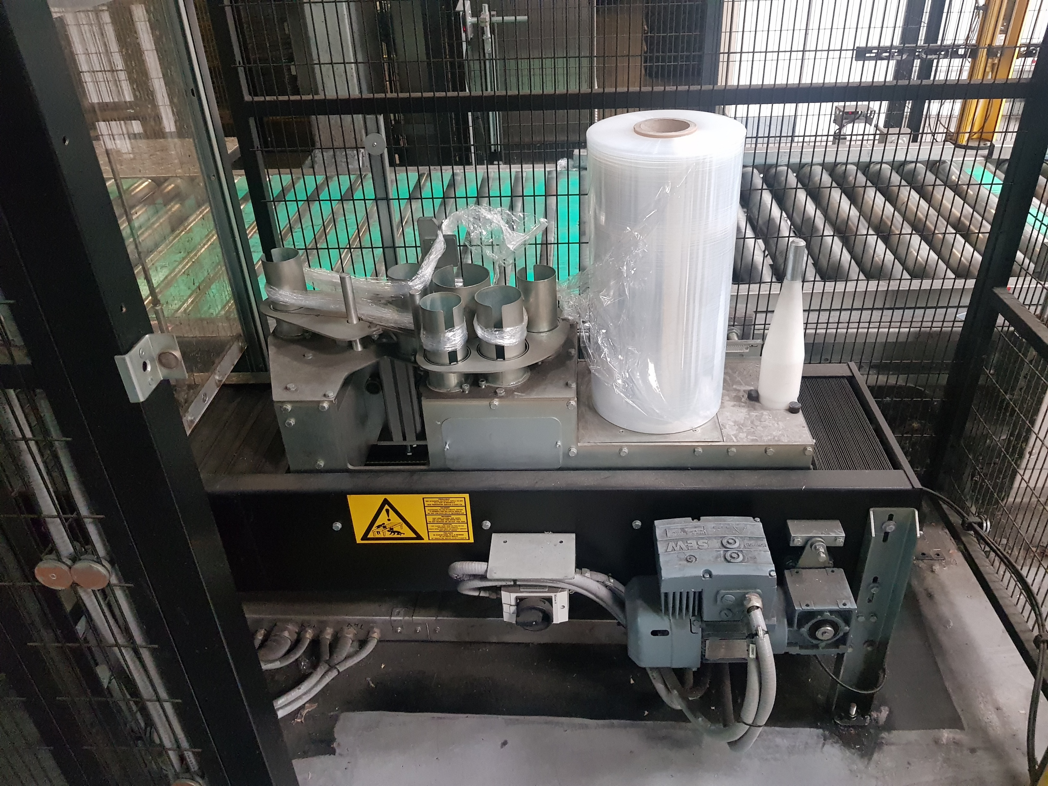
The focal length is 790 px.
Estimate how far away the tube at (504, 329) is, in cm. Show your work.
Edge pixels: (501, 285), (502, 386)
Real size ≈ 17.7 cm
Size in the image = √((502 - 501)² + (386 - 285)²) = 101 px
Depth = focal length × real size / size in the image = 790 × 17.7 / 101 = 138.4 cm
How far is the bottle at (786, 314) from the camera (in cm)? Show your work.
Edge pixels: (793, 238), (777, 408)
Real size ≈ 30.3 cm
Size in the image = √((793 - 777)² + (408 - 238)²) = 171 px
Depth = focal length × real size / size in the image = 790 × 30.3 / 171 = 140.0 cm
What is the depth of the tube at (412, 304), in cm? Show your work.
Edge pixels: (401, 263), (413, 355)
Real size ≈ 17.5 cm
Size in the image = √((413 - 401)² + (355 - 263)²) = 93 px
Depth = focal length × real size / size in the image = 790 × 17.5 / 93 = 148.7 cm
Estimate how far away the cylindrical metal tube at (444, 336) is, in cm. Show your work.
Edge pixels: (437, 292), (451, 391)
Real size ≈ 17.3 cm
Size in the image = √((451 - 437)² + (391 - 292)²) = 100 px
Depth = focal length × real size / size in the image = 790 × 17.3 / 100 = 136.7 cm
